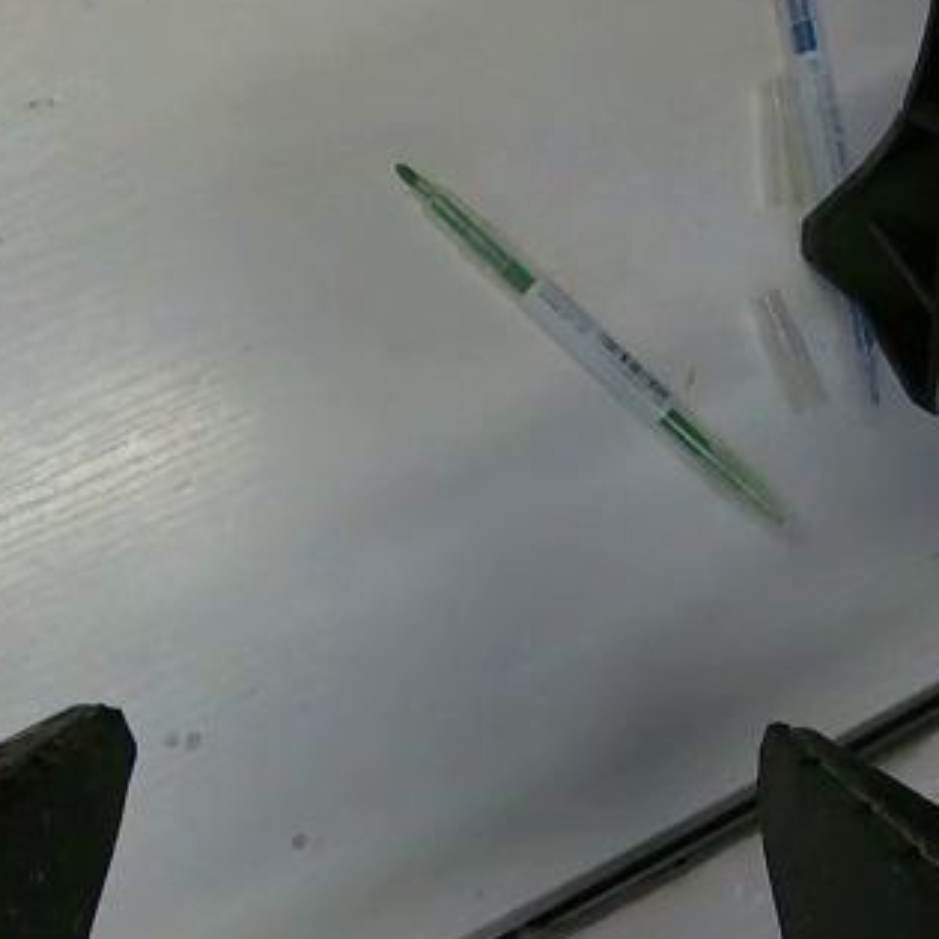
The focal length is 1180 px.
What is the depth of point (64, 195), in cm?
28.4
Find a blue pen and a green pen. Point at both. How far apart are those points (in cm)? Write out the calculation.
Blue pen: at (806, 31), depth ≈ 31.0 cm
Green pen: at (600, 359), depth ≈ 30.7 cm
Offset in the image plane ≈ 10.5 cm
Depth offset = 31.0 - 30.7 = 0.3 cm
Straight-line distance = sqrt(offset in the image plane^2 + depth offset^2) = sqrt(10.5^2 + 0.3^2) = 10.5 cm
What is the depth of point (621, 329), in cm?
31.0
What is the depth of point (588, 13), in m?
0.301
